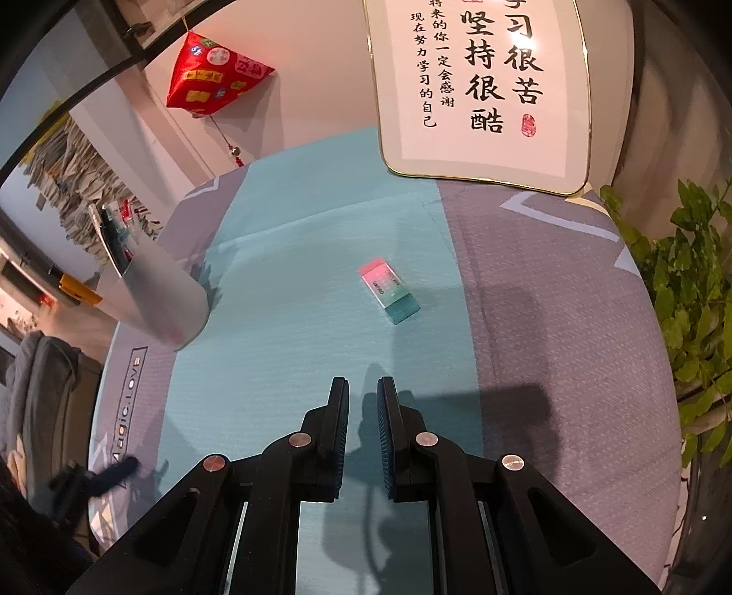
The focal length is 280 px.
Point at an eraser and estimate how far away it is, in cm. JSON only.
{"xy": [384, 283], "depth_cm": 18.3}
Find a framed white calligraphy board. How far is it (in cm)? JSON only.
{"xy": [484, 85], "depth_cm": 16.0}
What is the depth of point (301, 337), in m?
0.19
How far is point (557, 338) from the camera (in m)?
0.14
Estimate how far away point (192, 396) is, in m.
0.20
